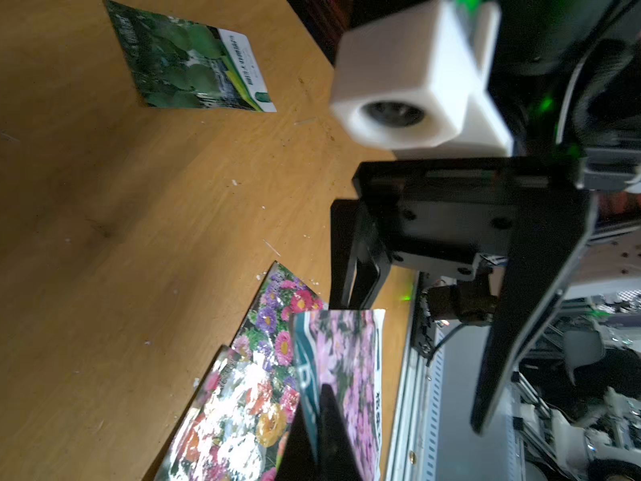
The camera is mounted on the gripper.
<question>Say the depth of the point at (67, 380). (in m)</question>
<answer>0.193</answer>
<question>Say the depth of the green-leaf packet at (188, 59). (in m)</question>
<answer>0.321</answer>
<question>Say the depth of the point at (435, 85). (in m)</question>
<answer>0.065</answer>
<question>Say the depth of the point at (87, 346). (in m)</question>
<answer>0.205</answer>
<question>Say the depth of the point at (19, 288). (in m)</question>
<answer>0.187</answer>
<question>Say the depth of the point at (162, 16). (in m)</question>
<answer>0.312</answer>
